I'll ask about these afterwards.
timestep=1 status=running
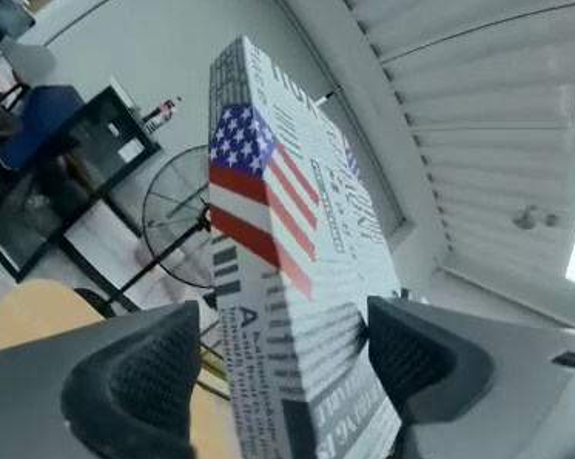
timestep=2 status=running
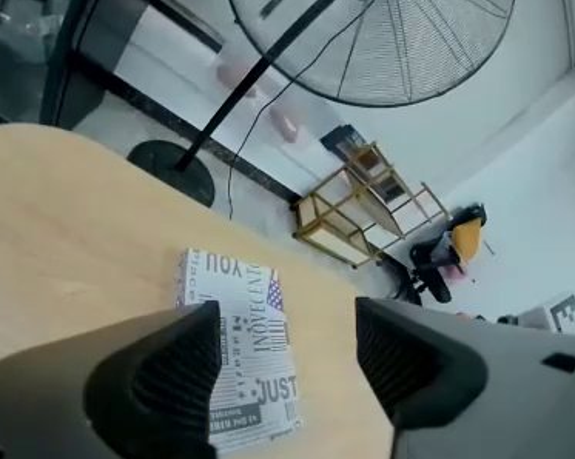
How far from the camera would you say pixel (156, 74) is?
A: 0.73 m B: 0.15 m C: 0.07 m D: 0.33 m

A: 0.73 m

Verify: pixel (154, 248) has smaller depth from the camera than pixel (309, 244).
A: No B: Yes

B: Yes

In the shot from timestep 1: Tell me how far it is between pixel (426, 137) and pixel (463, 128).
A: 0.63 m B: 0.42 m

B: 0.42 m

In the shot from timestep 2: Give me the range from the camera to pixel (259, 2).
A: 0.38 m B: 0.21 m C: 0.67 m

A: 0.38 m

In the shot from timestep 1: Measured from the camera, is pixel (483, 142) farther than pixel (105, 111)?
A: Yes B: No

A: Yes

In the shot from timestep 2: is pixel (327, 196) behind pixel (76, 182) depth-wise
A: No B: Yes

B: Yes

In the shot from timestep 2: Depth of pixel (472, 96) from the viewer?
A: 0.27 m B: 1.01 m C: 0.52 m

B: 1.01 m

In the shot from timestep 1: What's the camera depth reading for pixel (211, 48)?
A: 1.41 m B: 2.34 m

A: 1.41 m

